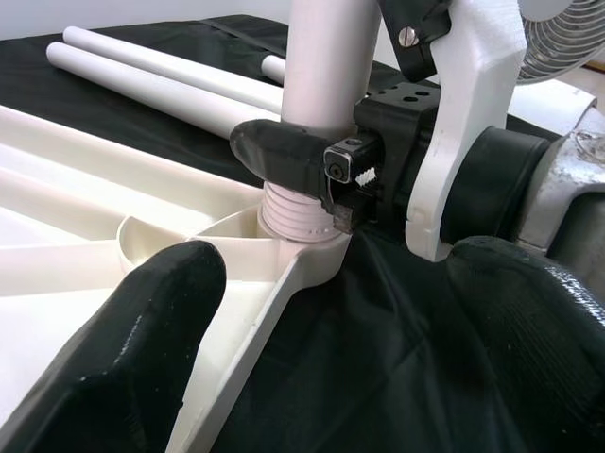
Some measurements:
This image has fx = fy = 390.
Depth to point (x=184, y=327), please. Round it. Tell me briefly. Somewhere near 7cm.
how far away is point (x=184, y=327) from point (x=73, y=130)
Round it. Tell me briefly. ~23cm
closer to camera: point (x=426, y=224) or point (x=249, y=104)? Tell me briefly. Point (x=426, y=224) is nearer.
